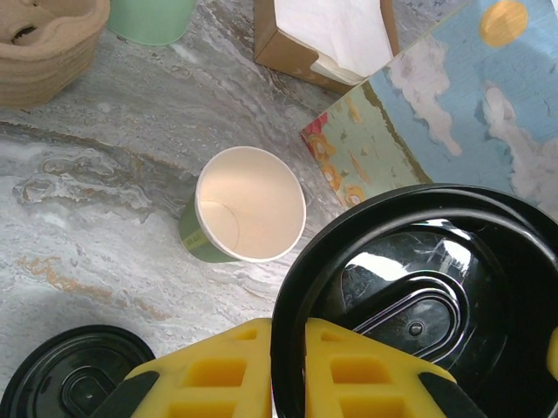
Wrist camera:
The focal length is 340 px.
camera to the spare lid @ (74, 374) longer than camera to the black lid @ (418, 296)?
Yes

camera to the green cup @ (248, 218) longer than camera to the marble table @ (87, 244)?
Yes

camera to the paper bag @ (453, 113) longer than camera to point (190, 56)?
No

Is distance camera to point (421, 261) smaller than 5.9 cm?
No

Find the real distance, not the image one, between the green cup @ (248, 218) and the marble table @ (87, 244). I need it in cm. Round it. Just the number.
14

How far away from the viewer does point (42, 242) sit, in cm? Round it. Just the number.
27

